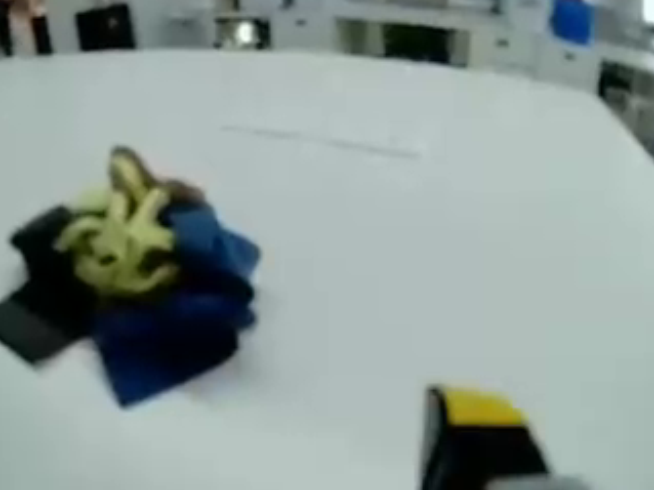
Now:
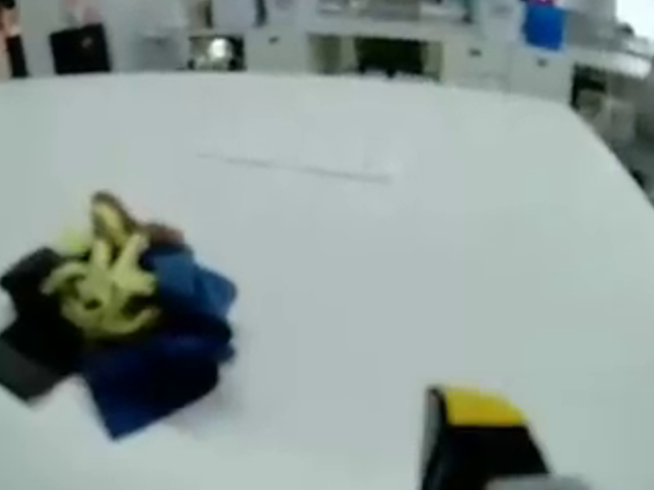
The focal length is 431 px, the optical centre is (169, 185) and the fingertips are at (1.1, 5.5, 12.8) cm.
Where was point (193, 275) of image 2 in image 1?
[213, 233]
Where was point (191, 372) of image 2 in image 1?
[208, 337]
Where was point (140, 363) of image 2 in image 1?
[154, 325]
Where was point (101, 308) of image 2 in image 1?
[116, 263]
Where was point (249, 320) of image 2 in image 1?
[272, 285]
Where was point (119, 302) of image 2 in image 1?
[136, 258]
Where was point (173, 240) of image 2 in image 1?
[193, 198]
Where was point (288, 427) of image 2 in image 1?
[309, 399]
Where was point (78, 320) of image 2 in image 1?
[92, 278]
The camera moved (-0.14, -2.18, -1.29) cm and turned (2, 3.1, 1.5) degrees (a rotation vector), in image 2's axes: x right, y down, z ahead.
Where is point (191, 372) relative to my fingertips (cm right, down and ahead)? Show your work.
Same point in image 1: (208, 337)
Lens distortion: too large to triangulate
Estimated depth ≈ 27.0 cm
Right of the camera ≈ 1.5 cm
Down from the camera ≈ 12.5 cm
Offset = (right, down, depth) − fingertips = (1.5, 12.5, 27.0) − (1.1, 5.5, 12.8) = (0.4, 7.0, 14.2) cm
Between the fingers? no
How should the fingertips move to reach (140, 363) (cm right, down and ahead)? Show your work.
Same point in image 1: (154, 325)
Lens distortion: too large to triangulate
Estimated depth ≈ 26.6 cm
Right of the camera ≈ -1.9 cm
Down from the camera ≈ 11.7 cm
Offset = (right, down, depth) − fingertips = (-1.9, 11.7, 26.6) − (1.1, 5.5, 12.8) = (-3.0, 6.2, 13.8) cm
Between the fingers? no
